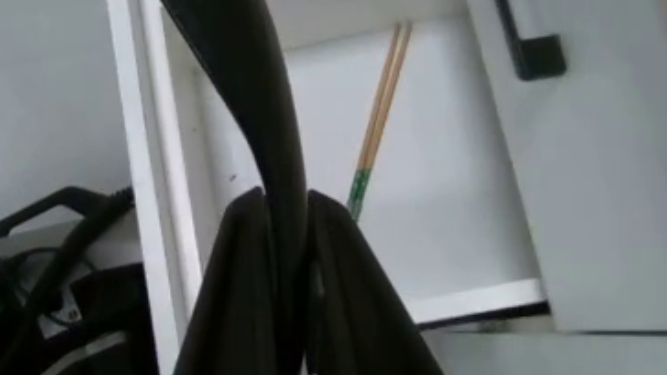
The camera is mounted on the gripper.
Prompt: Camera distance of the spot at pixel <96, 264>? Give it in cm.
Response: Approximately 78.8 centimetres.

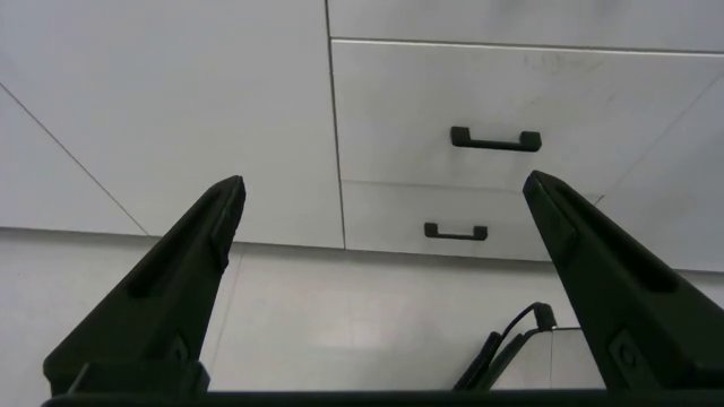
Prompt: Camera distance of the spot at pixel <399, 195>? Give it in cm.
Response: Approximately 53.4 centimetres.

